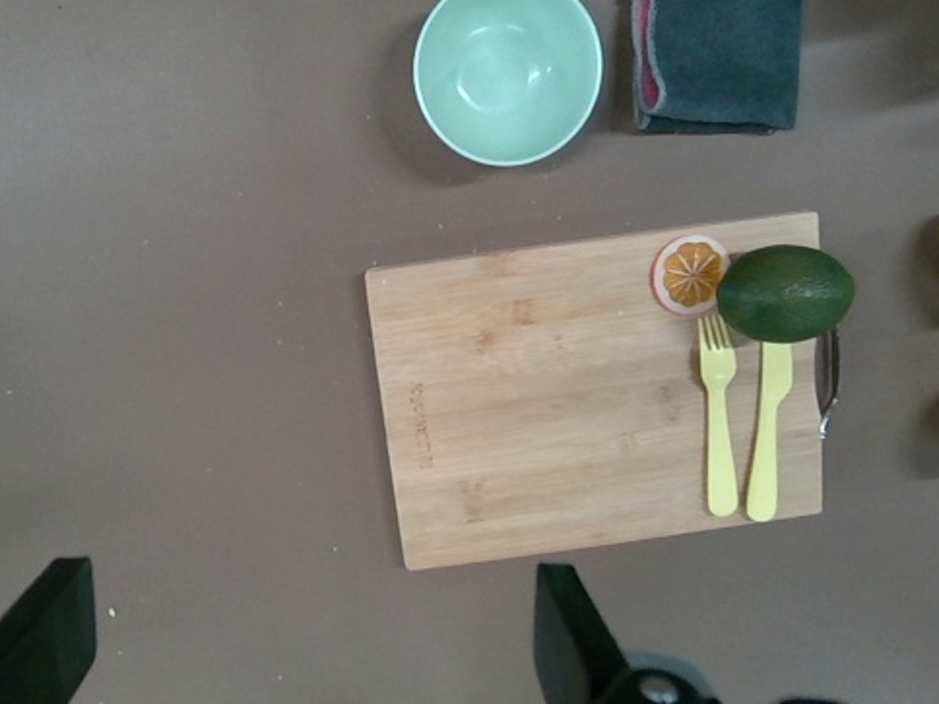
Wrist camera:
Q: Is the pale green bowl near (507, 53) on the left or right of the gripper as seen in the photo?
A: right
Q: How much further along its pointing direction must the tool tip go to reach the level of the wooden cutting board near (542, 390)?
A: approximately 38.9 centimeters
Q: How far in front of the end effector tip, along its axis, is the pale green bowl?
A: approximately 36.9 centimeters
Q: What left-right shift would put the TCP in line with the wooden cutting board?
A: right by 14.1 centimeters
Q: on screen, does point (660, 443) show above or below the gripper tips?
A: above
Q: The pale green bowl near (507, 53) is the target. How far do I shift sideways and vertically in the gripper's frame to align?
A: right by 10.7 centimeters; up by 19.2 centimeters
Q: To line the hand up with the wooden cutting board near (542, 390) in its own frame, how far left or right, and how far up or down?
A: right by 14.1 centimeters; down by 4.7 centimeters
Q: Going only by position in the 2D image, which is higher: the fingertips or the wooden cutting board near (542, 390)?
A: the wooden cutting board near (542, 390)
